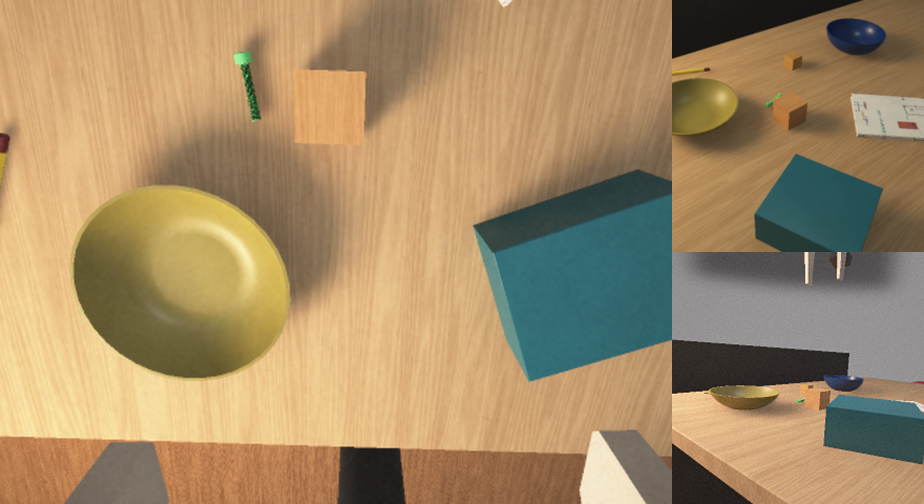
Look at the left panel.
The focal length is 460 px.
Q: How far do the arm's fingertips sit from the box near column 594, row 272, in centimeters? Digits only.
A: 30.2
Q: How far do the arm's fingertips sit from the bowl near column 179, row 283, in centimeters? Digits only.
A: 35.6
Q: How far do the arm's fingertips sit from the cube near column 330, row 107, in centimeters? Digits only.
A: 26.2
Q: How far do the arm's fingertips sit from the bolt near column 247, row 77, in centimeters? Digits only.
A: 31.4
